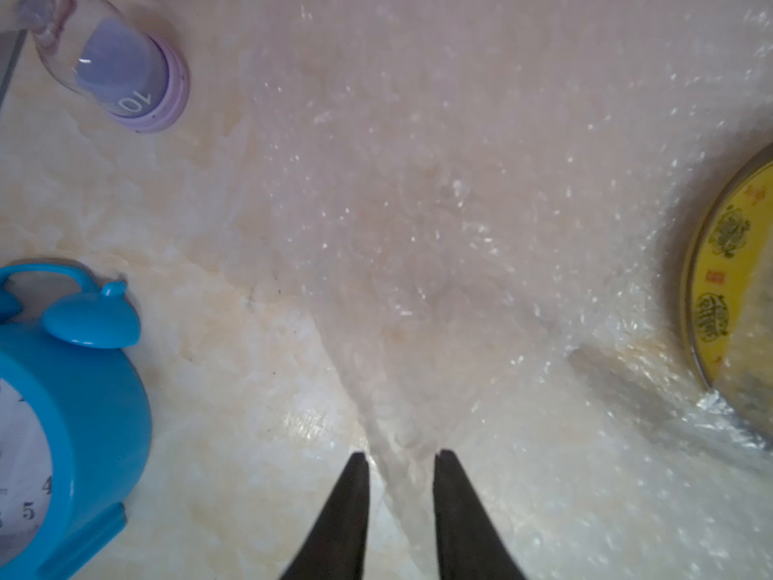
Is the gripper's right side, from the camera's view, the side facing the lilac hourglass located at (130, 76)?
Answer: no
Where should a robot be, left or right of the lilac hourglass located at (130, 76), to push it away from the side edge of the picture it's nearest?
Answer: left
